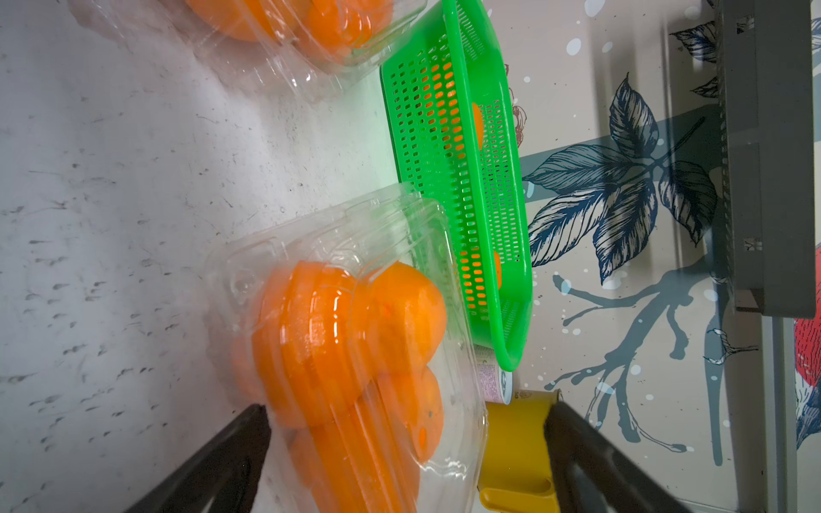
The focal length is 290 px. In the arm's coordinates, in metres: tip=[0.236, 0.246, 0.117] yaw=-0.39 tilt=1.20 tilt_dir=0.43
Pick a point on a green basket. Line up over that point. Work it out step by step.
Green basket: at (440, 77)
Spot straight below the gripper: (228, 389)
Error right in the image ≈ 0.101 m
Error up in the image ≈ 0.238 m
Image right, in the arm's axes = (cos(yaw), sin(yaw)) = (cos(-0.39), sin(-0.39)) = (0.925, -0.380)
Image up, in the arm's axes = (-sin(yaw), cos(yaw)) = (0.380, 0.925)
Move = error right · image right + error up · image up = 0.101 · (0.925, -0.380) + 0.238 · (0.380, 0.925) = (0.184, 0.182) m
New position = tip + move = (0.236, 0.246) + (0.184, 0.182) = (0.420, 0.428) m
Length of the move = √(0.184² + 0.182²) = 0.259 m
Already lined up (within 0.02 m)? 0.259 ≥ 0.02, so no
